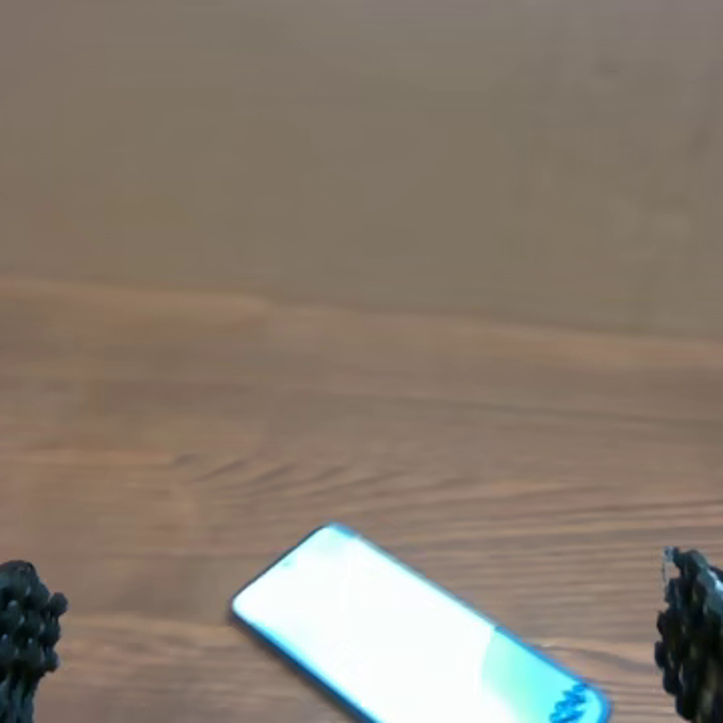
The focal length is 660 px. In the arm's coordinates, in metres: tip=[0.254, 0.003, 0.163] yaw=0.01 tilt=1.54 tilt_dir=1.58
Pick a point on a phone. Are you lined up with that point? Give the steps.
Phone: pixel (412, 659)
Going straight down, the gripper lands: below the image
Error right in the image ≈ 0.044 m
Error up in the image ≈ 0.120 m
Image right, in the arm's axes = (cos(yaw), sin(yaw)) = (cos(0.01), sin(0.01)) = (1.000, 0.010)
Image up, in the arm's axes = (-sin(yaw), cos(yaw)) = (-0.010, 1.000)
Move = error right · image right + error up · image up = 0.044 · (1.000, 0.010) + 0.120 · (-0.010, 1.000) = (0.043, 0.120) m
Target = tip + move = (0.254, 0.003) + (0.043, 0.120) = (0.297, 0.123) m
Length of the move = √(0.043² + 0.120²) = 0.127 m
Lined up (within 0.02 m)? 0.127 ≥ 0.02, so no
